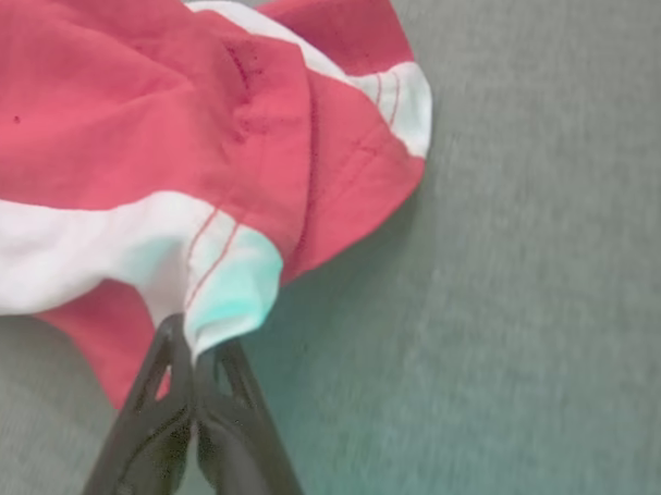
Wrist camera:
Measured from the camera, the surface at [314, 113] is 16.0 cm away.
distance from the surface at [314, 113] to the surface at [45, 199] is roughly 8.1 cm
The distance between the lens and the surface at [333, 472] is 13.1 cm.
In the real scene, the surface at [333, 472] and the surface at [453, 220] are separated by 7.5 cm, point to point.
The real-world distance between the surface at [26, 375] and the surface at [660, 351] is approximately 16.4 cm.
